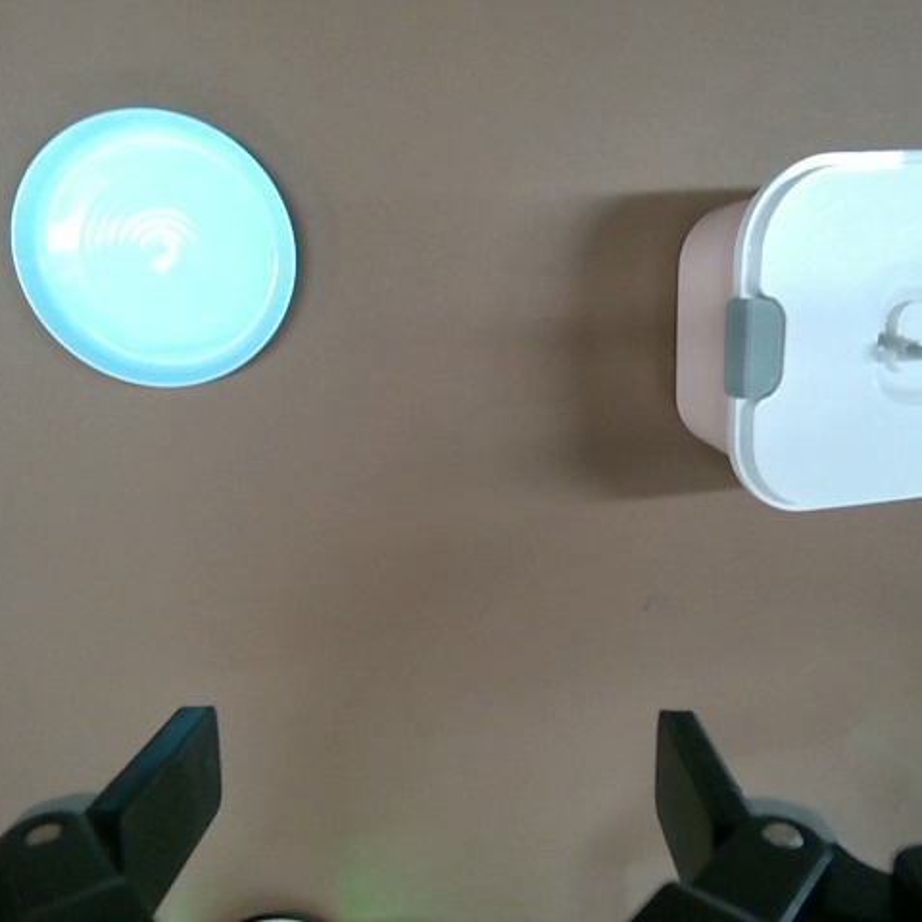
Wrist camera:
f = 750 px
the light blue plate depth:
52.0 centimeters
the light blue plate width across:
18.5 centimeters
